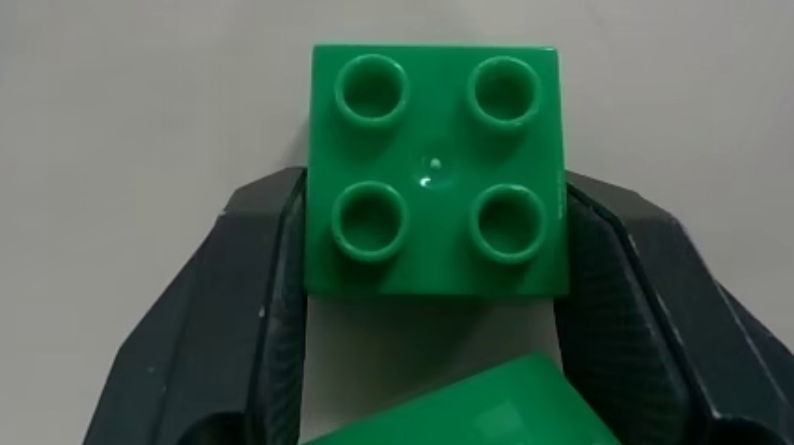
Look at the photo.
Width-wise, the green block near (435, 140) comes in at 3.1 cm.
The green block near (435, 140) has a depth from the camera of 9.1 cm.
